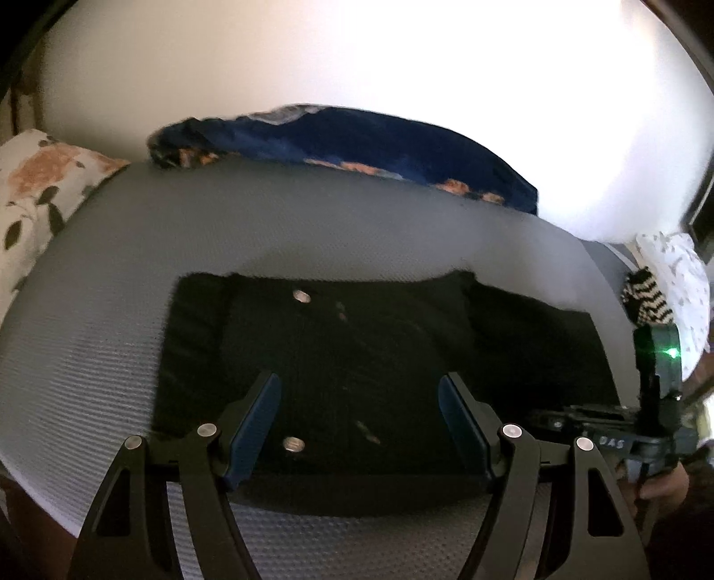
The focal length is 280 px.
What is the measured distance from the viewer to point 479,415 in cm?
8.1

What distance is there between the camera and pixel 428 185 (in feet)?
1.553

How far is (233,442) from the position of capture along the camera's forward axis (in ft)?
0.221

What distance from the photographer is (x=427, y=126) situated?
424 millimetres

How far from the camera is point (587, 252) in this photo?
1.856ft

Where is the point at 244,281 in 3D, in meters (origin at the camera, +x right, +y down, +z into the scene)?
(-0.088, -0.016, 0.203)

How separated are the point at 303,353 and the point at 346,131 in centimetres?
37.5

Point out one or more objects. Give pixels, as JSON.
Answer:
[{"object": "grey mesh bed", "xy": [112, 312]}]

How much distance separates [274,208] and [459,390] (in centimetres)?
33.3

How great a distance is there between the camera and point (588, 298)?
1.328ft

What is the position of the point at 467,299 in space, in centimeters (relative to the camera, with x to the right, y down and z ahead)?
(11.5, -0.3, 27.7)

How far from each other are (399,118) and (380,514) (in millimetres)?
545

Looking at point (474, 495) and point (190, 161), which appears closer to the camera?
point (474, 495)

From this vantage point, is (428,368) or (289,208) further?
(289,208)

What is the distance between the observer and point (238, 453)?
0.067 meters

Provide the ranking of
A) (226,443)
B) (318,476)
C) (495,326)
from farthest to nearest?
(495,326) > (318,476) > (226,443)

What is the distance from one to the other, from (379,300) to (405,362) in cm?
6.3

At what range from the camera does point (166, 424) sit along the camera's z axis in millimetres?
127
